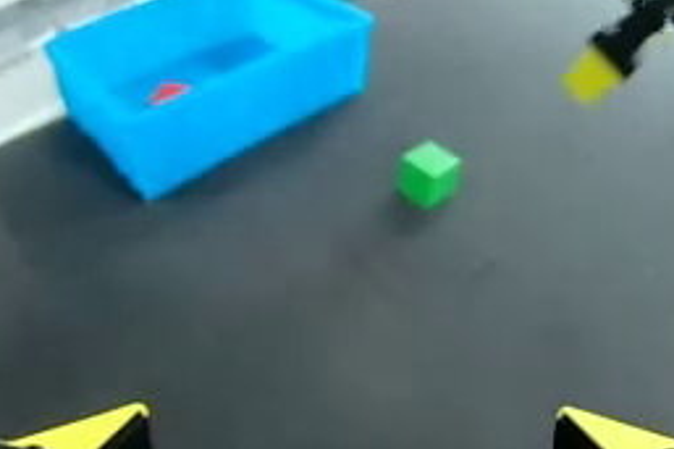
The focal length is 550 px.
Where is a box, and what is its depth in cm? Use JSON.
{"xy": [234, 95], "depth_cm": 37.5}
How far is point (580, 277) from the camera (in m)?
0.344
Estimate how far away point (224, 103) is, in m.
0.372
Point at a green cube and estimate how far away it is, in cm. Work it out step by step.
Location: (431, 177)
Opposite edges: (403, 199), (450, 153)
Span in the image = √((450 − 403)² + (199 − 153)²) = 66 px
Real span ≈ 4.6 cm
Distance from the camera = focal length × real span / span in the image = 550 × 4.6 / 66 = 38.3 cm
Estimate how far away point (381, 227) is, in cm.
36.6
